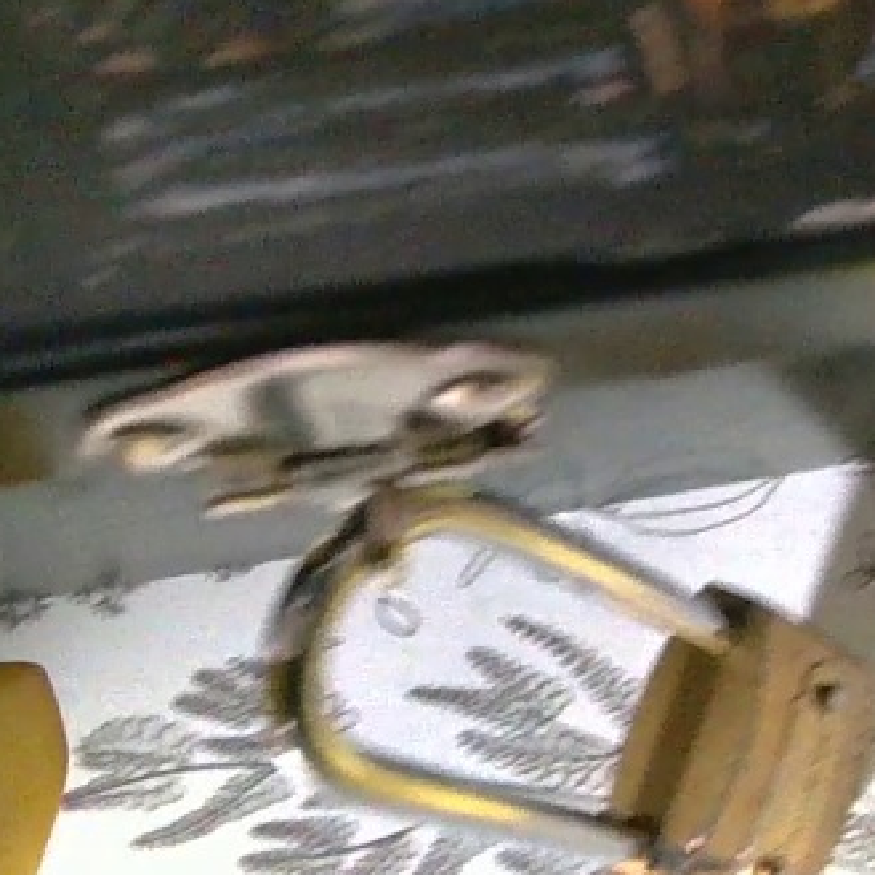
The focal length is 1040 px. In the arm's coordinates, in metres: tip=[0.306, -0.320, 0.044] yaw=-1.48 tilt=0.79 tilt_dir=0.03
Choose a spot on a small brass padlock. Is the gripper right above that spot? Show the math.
Small brass padlock: pixel (719, 825)
Spot straight below the gripper: (542, 703)
Error right in the picture ≈ 0.016 m
Error up in the picture ≈ -0.012 m
Picture right, in the arm's axes = (cos(yaw), sin(yaw)) = (cos(-1.48), sin(-1.48)) = (0.091, -0.996)
Picture up, in the arm's axes = (-sin(yaw), cos(yaw)) = (0.996, 0.091)
Move = error right * picture right + error up * picture up = 0.016 * (0.091, -0.996) + (-0.012) * (0.996, 0.091) = (-0.010, -0.017) m
New position = tip + move = (0.306, -0.320) + (-0.010, -0.017) = (0.296, -0.337) m
Length of the move = sqrt((-0.010)^2 + (-0.017)^2) = 0.01972 m
Lined up (within 0.02 m)? 0.01972 < 0.02, so yes
